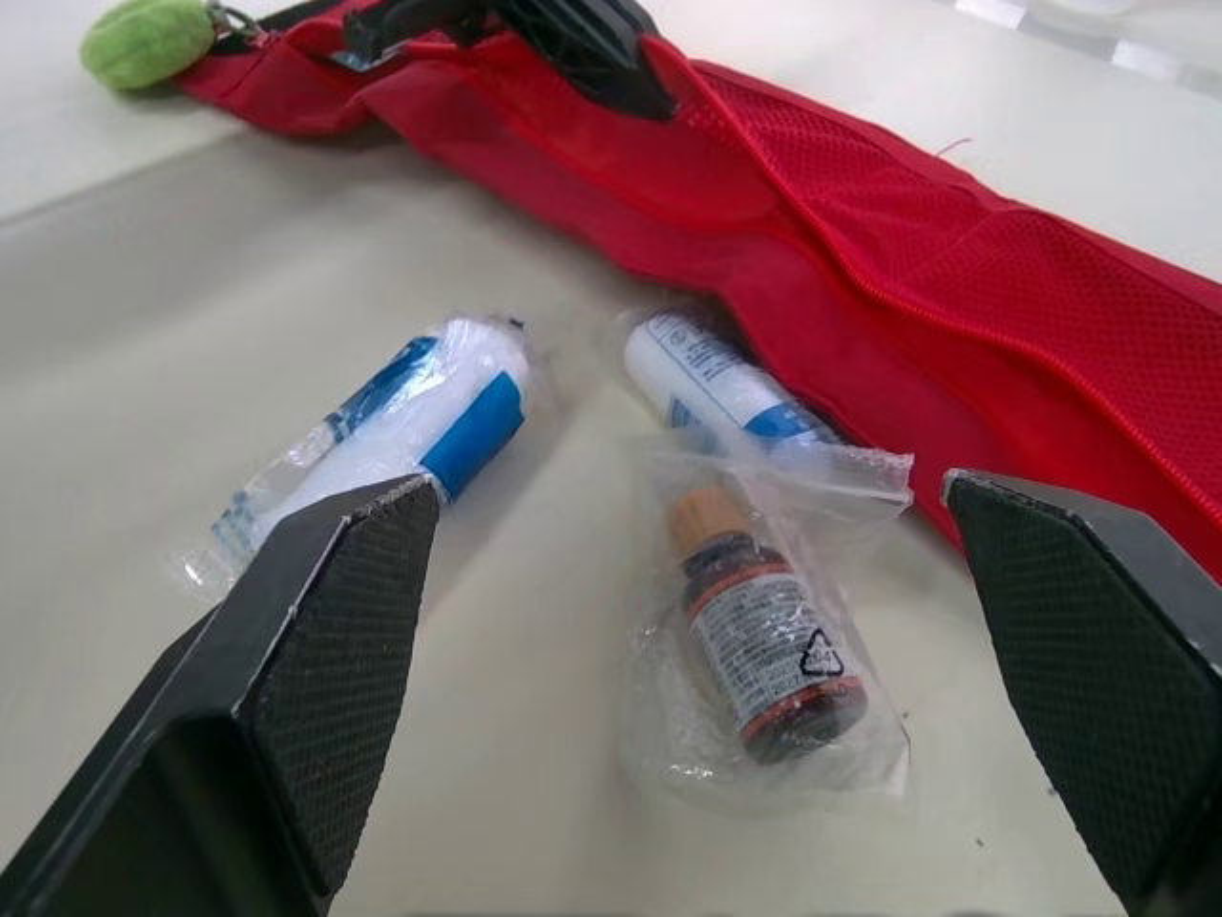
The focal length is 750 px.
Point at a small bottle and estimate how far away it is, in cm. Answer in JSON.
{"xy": [787, 673], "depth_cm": 15.6}
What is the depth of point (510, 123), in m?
0.28
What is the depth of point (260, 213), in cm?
28.3
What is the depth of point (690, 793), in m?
0.16
